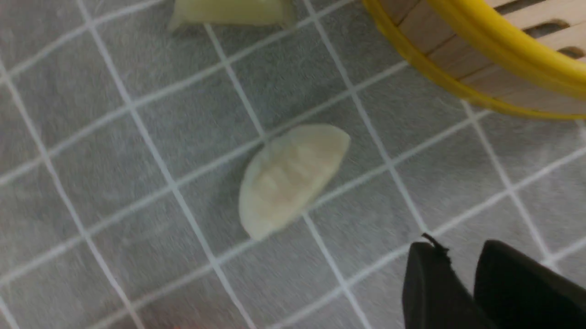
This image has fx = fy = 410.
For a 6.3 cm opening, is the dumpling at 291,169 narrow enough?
Yes.
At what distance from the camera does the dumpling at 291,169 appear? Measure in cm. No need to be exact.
Close to 21 cm.
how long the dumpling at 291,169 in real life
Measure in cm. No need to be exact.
My estimate is 7 cm.
